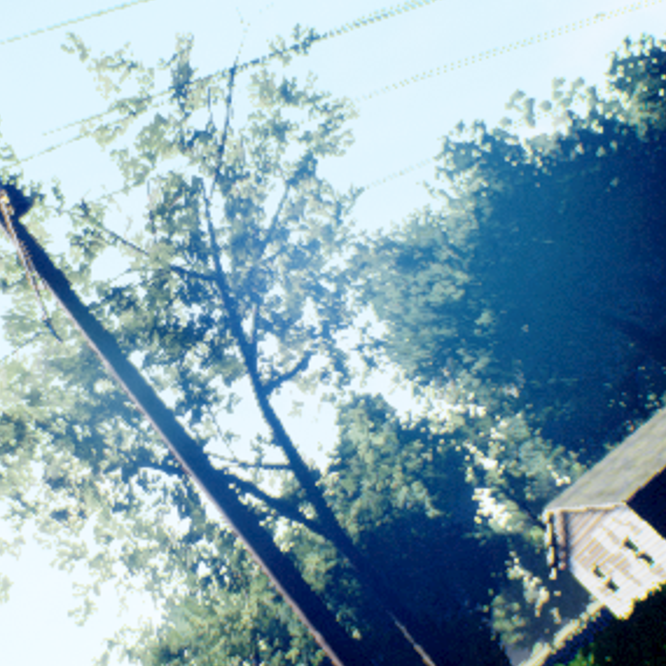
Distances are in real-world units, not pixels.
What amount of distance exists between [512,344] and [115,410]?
146ft

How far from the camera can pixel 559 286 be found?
6311 cm

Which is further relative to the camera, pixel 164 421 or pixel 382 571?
pixel 382 571

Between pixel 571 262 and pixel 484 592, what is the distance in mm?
27753

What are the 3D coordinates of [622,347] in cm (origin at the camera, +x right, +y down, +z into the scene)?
(2502, 139, 7374)

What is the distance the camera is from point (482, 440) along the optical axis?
69101 millimetres

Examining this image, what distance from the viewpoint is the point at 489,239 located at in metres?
62.5

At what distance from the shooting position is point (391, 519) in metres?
60.3

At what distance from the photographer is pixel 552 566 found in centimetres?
4300

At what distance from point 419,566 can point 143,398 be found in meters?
54.8

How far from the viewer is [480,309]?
6295 cm

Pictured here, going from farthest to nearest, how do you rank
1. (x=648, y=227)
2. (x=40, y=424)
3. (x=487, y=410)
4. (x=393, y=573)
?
(x=487, y=410)
(x=648, y=227)
(x=393, y=573)
(x=40, y=424)

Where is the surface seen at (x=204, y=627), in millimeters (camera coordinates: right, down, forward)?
(-12483, 27913, 69254)

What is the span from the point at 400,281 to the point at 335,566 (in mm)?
24503

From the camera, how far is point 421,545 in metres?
60.1

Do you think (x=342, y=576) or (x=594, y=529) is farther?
(x=342, y=576)

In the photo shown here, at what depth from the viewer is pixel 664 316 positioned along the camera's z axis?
6881 centimetres

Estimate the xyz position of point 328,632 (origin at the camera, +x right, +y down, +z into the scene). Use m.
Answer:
(-0.08, 2.27, 5.74)

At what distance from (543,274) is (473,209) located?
846 cm

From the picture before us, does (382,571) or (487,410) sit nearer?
(382,571)

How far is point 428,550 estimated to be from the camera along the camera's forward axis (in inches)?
2404

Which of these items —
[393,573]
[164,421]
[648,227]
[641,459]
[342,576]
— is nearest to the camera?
[164,421]

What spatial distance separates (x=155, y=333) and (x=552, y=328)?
48.3 metres
